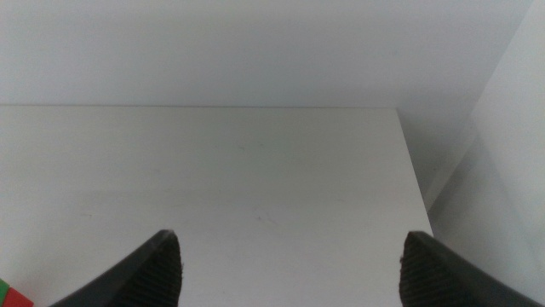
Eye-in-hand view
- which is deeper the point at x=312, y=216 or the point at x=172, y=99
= point at x=172, y=99
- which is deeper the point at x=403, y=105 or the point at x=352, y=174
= point at x=403, y=105
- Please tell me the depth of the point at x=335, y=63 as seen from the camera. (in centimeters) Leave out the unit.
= 60.6
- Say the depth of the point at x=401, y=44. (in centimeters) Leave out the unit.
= 58.1
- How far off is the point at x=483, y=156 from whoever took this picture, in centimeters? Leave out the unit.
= 64.3
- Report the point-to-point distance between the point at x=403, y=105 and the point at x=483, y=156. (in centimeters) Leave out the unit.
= 15.4
